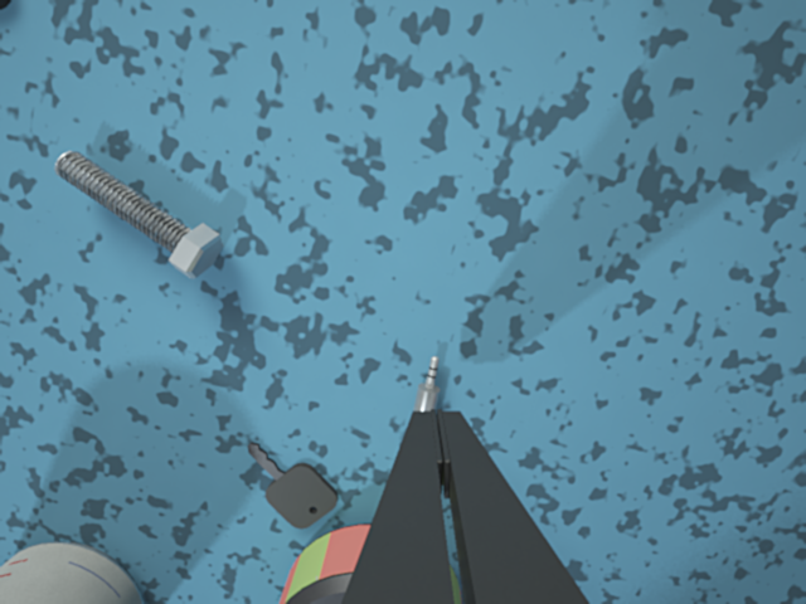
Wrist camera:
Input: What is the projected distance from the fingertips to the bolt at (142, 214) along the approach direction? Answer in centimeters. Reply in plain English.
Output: The forward distance from the fingertips along the gripper's axis to the bolt at (142, 214) is 1.6 cm.
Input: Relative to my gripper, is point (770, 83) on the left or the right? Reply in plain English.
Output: To reach point (770, 83), the hand has to go right.
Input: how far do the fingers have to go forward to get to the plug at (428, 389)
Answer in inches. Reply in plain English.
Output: In the gripper's forward direction, the gap from the tips to the plug at (428, 389) measures 0.7 in.
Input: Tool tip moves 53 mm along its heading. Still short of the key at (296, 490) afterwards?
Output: no
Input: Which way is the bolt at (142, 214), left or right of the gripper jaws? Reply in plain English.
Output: To reach the bolt at (142, 214), the hand has to go left.
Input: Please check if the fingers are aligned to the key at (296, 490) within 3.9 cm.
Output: no
